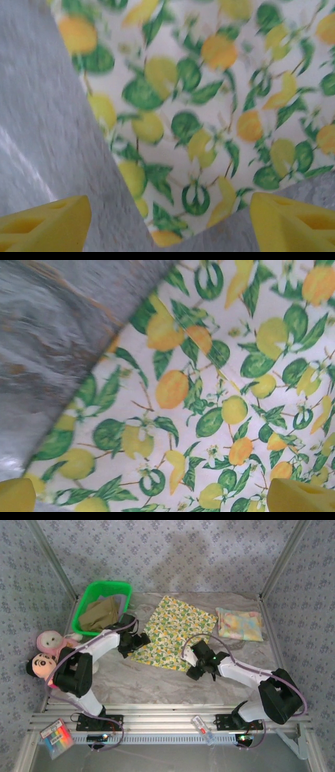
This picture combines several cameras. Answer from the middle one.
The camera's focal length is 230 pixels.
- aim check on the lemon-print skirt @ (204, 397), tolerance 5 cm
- Yes
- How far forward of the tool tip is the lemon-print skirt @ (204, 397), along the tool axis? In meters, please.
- 0.073 m
